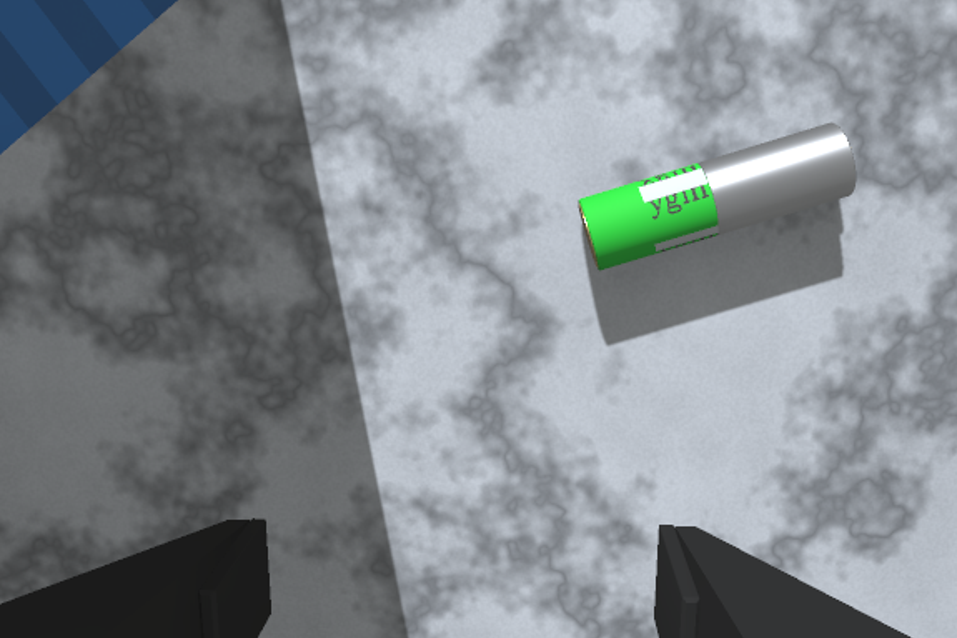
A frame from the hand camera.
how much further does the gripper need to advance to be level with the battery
3.6 centimetres

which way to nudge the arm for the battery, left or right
right

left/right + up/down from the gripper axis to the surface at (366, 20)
left 2.1 centimetres and up 8.6 centimetres

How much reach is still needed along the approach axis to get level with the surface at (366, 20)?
5.0 centimetres

